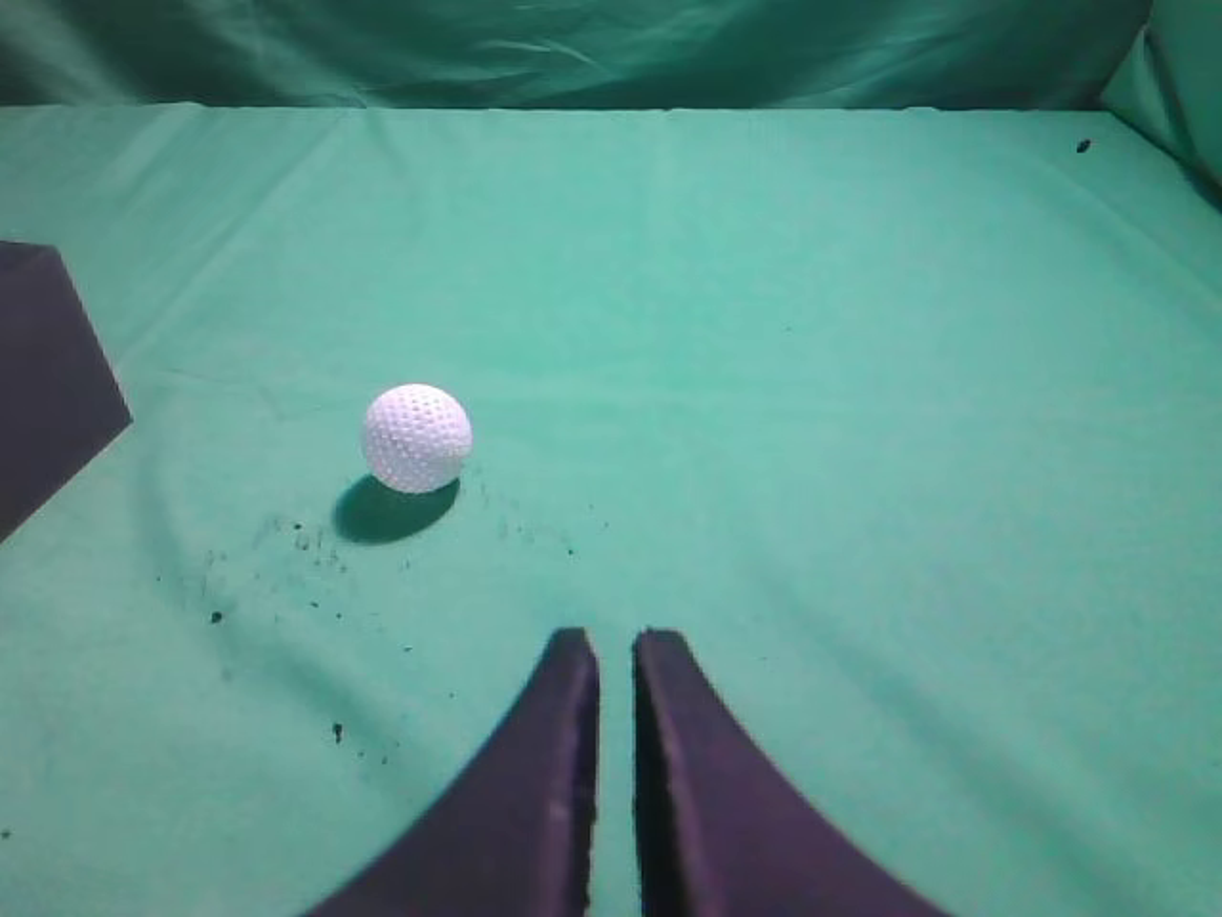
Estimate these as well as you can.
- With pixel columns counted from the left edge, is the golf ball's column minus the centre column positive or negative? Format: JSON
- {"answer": "negative"}
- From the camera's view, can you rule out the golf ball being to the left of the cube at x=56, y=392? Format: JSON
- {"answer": "yes"}
